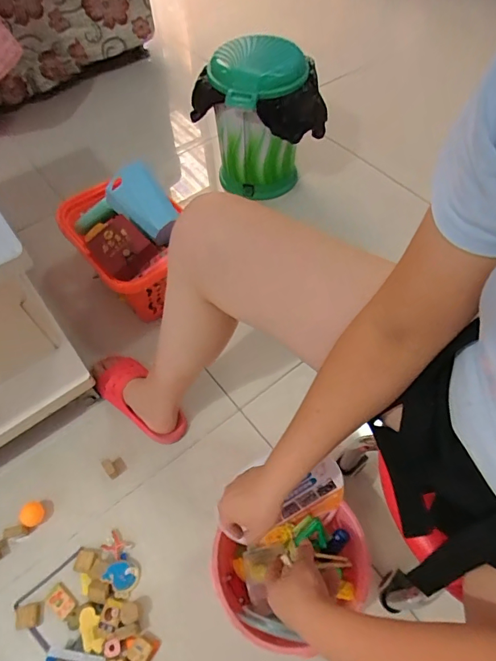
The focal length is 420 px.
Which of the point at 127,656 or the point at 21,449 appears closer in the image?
the point at 127,656

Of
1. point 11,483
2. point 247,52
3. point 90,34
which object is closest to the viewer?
point 11,483

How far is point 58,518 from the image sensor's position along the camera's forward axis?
0.782m

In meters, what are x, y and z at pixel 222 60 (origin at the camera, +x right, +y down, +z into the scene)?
(-0.065, -0.677, 1.053)

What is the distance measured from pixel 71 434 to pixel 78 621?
0.330m

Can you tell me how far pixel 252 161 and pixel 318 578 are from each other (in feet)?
3.469

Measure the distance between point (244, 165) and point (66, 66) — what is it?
1100 millimetres

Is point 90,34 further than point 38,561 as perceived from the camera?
Yes

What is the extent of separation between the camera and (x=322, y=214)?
1.463 metres

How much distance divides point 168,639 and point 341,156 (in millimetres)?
1385

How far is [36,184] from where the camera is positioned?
4.890ft

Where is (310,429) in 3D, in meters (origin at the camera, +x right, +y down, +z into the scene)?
(0.068, 0.108, 0.461)

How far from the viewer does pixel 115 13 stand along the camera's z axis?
188.6cm

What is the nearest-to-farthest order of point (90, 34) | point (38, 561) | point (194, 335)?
point (194, 335) < point (38, 561) < point (90, 34)

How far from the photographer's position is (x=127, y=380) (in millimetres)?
843

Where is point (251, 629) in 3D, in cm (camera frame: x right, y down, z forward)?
(0.4, 39.8, 55.8)

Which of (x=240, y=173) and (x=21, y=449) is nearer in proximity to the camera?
(x=21, y=449)

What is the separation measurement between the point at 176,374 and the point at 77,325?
0.649 meters

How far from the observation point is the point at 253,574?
637 mm

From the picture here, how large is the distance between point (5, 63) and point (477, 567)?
180.2cm

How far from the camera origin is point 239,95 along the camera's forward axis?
100.7 centimetres

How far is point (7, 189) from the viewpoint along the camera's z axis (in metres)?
1.433

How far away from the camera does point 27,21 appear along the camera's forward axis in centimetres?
154.0
